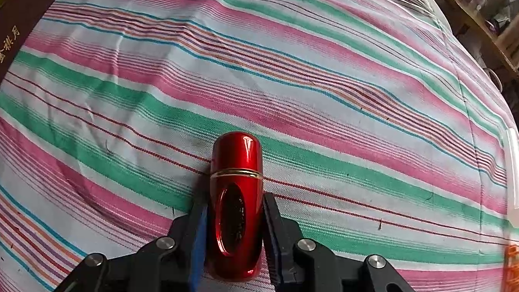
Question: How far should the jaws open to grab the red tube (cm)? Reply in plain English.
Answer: The breadth of the red tube is about 2.4 cm.

